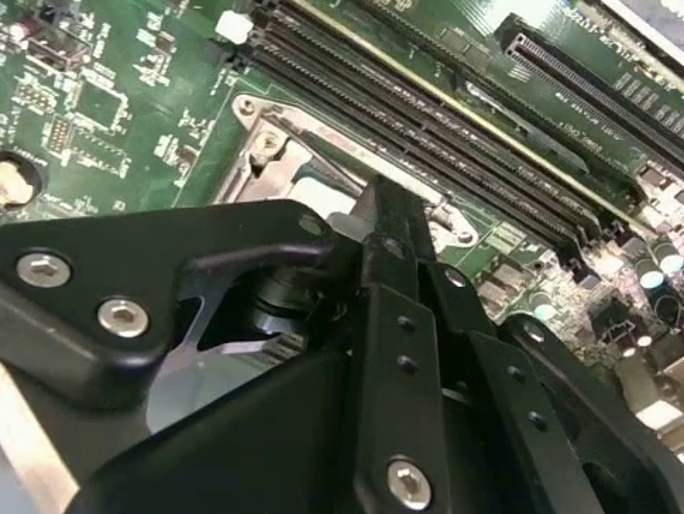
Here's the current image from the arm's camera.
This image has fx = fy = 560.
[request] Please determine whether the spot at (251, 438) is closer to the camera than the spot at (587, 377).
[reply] Yes.
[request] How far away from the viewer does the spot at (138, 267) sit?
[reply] The depth is 8.0 centimetres.
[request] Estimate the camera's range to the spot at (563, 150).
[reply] It's about 18.8 centimetres away.
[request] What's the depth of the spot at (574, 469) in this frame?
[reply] The depth is 7.7 centimetres.
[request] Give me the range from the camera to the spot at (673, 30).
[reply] The spot at (673, 30) sits about 9.8 centimetres away.
